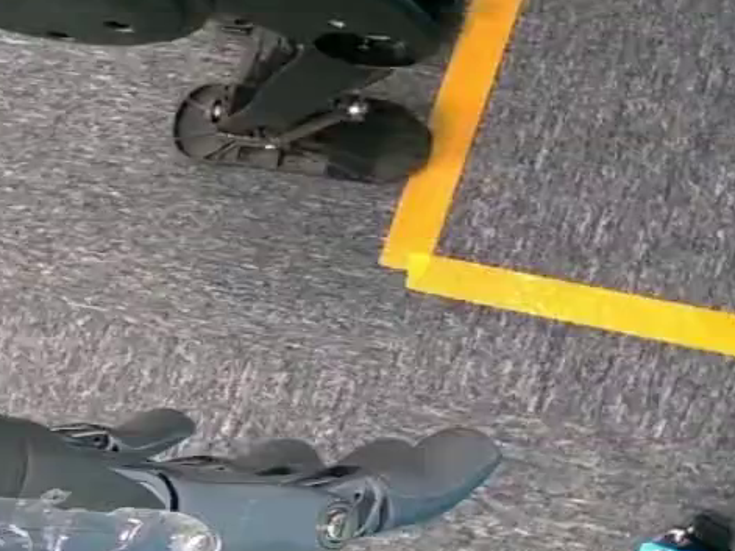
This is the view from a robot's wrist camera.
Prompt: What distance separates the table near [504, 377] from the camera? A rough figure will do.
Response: Table not found

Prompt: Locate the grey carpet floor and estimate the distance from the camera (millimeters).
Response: [86, 289], 622 millimetres

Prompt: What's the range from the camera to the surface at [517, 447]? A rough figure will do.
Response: 594 millimetres

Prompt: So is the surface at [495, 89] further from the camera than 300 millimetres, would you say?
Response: Yes

